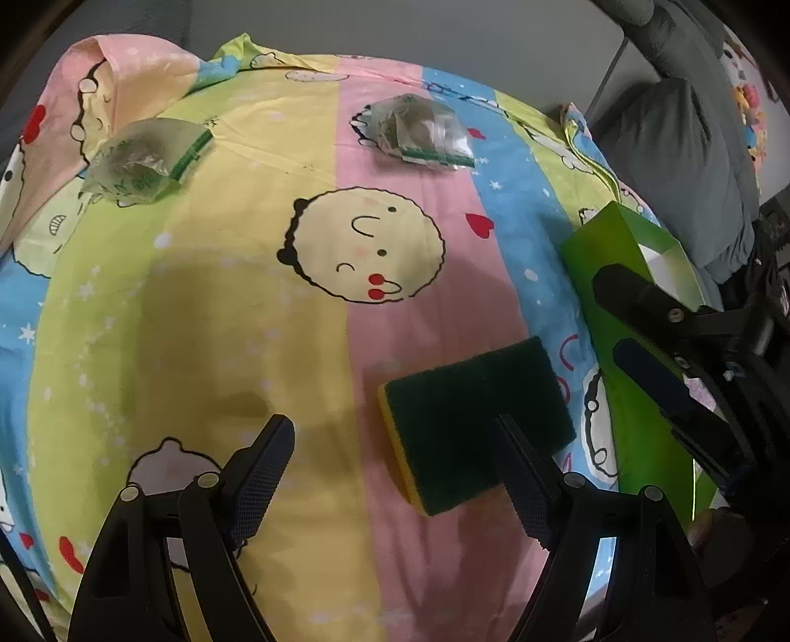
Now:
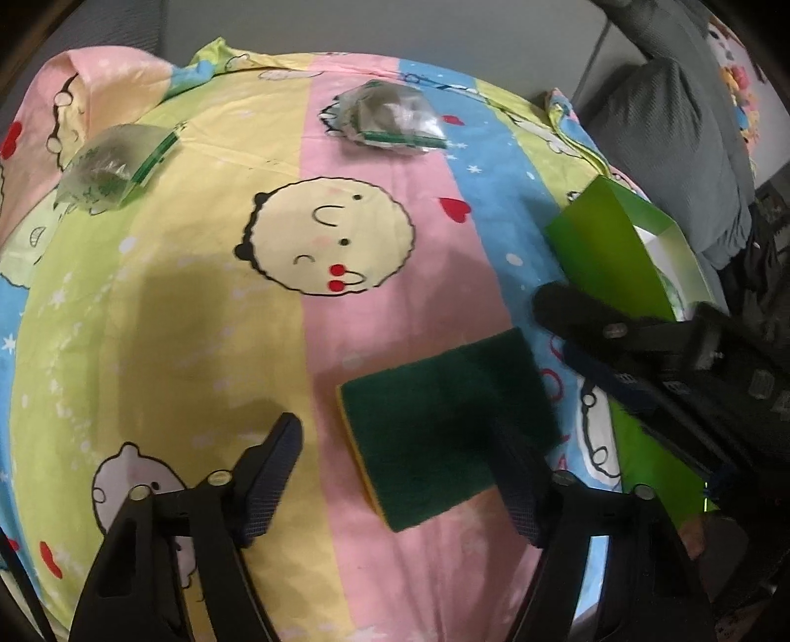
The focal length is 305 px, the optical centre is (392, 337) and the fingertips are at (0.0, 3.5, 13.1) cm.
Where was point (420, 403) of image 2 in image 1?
[453, 402]
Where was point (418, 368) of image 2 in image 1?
[451, 371]
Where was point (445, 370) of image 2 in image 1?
[475, 373]
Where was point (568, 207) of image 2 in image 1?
[580, 226]
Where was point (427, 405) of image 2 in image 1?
[459, 404]
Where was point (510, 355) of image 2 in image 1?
[530, 361]
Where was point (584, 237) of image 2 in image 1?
[594, 255]
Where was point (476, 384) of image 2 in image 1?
[500, 387]
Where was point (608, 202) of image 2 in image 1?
[619, 227]
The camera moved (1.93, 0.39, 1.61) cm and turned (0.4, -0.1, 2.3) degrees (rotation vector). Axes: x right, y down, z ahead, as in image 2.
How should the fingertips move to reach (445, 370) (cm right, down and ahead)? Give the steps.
Same point in image 1: (475, 373)
Lens distortion: too large to triangulate
Depth ≈ 12.1 cm
Right of the camera = (x - centre x) * depth / focal length = (445 - 392) * 12.1 / 305 = 2.1 cm
Down from the camera = (y - centre y) * depth / focal length = (370 - 337) * 12.1 / 305 = 1.3 cm
From the fingertips = (right, down, depth) - fingertips = (2.1, 1.3, 12.1) - (0.0, 3.5, 13.1) = (2.1, -2.2, -1.0) cm
Between the fingers? no
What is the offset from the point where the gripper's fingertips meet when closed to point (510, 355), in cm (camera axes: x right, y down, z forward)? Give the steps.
Same point in image 1: (530, 361)
Lens distortion: too large to triangulate
Depth ≈ 12.9 cm
Right of the camera ≈ 5.3 cm
Down from the camera ≈ 0.8 cm
From the fingertips = (right, down, depth) - fingertips = (5.3, 0.8, 12.9) - (0.0, 3.5, 13.1) = (5.3, -2.7, -0.2) cm
Between the fingers? no
